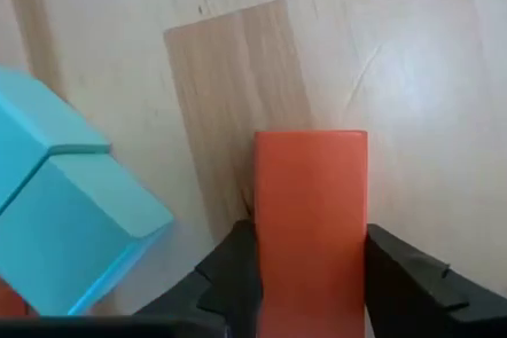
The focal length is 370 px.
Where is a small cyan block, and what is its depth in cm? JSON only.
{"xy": [82, 222], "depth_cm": 8.5}
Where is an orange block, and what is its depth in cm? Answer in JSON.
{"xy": [311, 162], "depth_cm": 9.1}
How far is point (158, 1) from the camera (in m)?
0.112
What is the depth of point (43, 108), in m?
0.099
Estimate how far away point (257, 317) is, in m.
0.093
